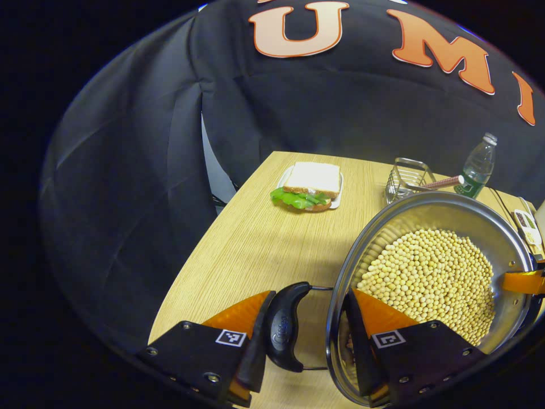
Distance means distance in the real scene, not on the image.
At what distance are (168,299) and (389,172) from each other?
0.51 m

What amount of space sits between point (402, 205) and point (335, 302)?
120 millimetres

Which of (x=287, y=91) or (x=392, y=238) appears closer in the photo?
(x=392, y=238)

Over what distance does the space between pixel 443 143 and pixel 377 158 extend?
0.21 m

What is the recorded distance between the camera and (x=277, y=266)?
0.23 m

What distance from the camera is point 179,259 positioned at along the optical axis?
25.88 inches

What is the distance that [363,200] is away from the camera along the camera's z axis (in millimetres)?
295

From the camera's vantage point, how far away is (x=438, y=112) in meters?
0.25

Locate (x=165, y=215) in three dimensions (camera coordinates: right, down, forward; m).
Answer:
(-0.389, 0.042, 0.572)

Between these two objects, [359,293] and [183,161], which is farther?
[183,161]

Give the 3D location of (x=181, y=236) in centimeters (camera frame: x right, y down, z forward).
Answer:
(-36.6, 13.8, 64.6)

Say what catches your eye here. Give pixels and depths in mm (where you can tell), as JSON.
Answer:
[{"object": "steel pot", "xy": [490, 224]}, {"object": "plate", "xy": [336, 203], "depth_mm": 293}]

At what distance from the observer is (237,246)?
26.1 centimetres

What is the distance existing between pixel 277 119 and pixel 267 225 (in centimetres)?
38.9

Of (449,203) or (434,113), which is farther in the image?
(434,113)

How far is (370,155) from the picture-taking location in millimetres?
454

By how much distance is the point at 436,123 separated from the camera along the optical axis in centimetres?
27.2

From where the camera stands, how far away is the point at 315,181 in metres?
0.29
